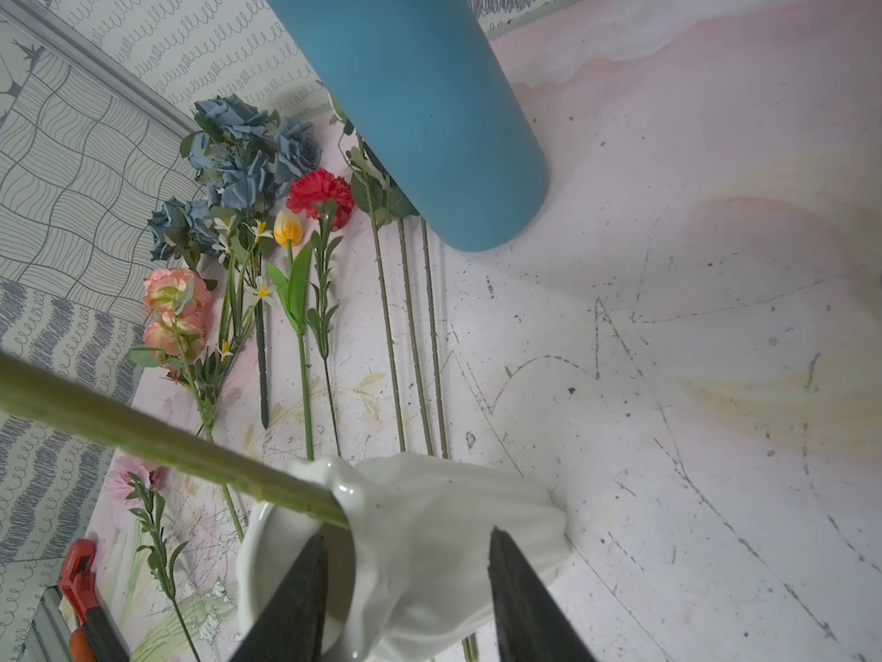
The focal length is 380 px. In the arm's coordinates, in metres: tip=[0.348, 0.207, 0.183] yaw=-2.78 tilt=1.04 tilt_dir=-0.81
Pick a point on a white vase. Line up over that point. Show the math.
White vase: pixel (454, 534)
Spot straight below the gripper: (406, 554)
Gap right in the image ≈ -0.006 m, ignoring height (the point only appears right of the landing spot because of the viewpoint)
Gap up in the image ≈ 0.004 m
Image right, in the arm's axes = (cos(yaw), sin(yaw)) = (cos(-2.78), sin(-2.78)) = (-0.935, -0.354)
Image up, in the arm's axes = (-sin(yaw), cos(yaw)) = (0.354, -0.935)
Move = gap right × image right + gap up × image up = -0.006 × (-0.935, -0.354) + 0.004 × (0.354, -0.935) = (0.007, -0.002) m
Goal = tip + move = (0.348, 0.207) + (0.007, -0.002) = (0.355, 0.205) m
Distance to move = √(0.007² + (-0.002)²) = 0.007 m
Lined up before the move (within 0.02 m)? 0.007 < 0.02, so yes
